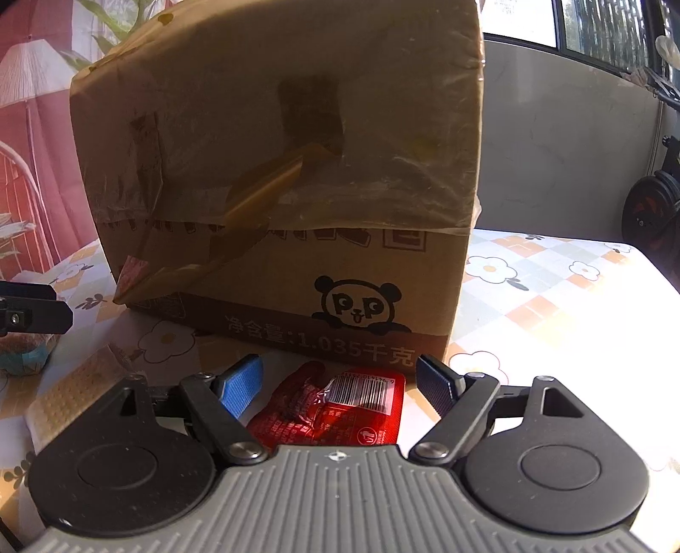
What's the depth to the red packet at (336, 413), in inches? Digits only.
6.0
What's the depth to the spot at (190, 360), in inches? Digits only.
8.2
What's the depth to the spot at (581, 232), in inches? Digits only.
50.8
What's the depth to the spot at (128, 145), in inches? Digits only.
6.3
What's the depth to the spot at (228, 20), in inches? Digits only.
4.1
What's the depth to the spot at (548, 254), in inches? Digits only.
12.2
